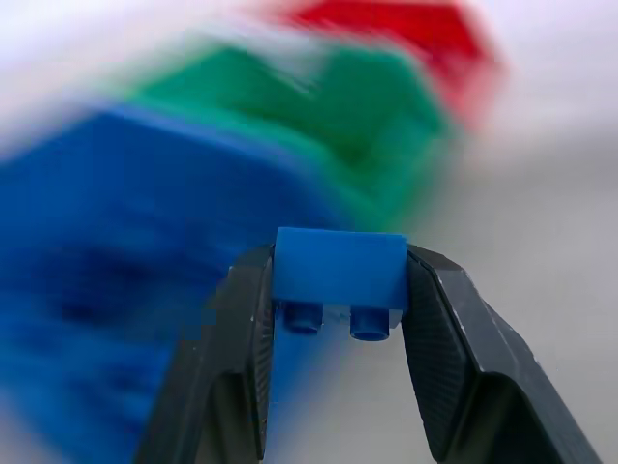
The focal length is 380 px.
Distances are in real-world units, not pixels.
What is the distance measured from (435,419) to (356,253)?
3.9 cm

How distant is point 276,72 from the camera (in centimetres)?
26.5

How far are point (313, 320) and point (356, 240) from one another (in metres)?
0.02

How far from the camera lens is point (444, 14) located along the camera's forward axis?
0.31 meters

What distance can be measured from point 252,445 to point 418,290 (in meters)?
0.04

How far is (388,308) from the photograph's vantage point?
88 mm

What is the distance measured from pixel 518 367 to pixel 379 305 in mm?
33

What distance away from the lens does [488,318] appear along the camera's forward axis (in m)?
0.07

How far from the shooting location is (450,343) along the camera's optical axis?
0.06 metres

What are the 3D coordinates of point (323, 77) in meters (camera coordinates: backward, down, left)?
(-0.255, -0.104, -0.010)

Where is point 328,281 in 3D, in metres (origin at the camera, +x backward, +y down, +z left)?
(-0.091, 0.011, -0.005)

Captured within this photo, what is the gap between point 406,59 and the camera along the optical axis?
23.3cm

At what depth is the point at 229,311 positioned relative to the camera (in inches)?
2.66

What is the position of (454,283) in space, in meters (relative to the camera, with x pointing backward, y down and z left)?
(-0.074, 0.010, -0.028)

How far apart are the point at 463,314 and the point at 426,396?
0.02 m

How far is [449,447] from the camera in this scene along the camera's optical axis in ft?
0.22

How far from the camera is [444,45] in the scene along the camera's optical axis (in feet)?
1.02
